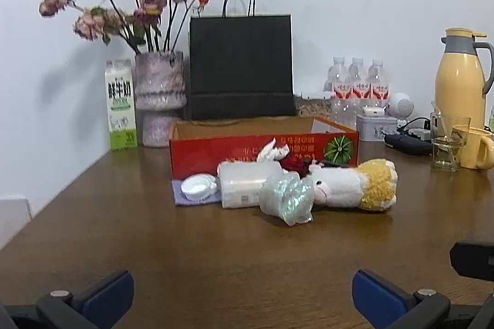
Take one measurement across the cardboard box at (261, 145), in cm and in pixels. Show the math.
True size: about 31.5 cm
Endpoints: (170, 150), (357, 141)
Size in the image = sqrt((357 - 170)^2 + (150 - 141)^2) = 187 px
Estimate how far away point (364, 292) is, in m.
0.123
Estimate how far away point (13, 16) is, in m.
0.765
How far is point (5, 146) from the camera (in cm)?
88.2
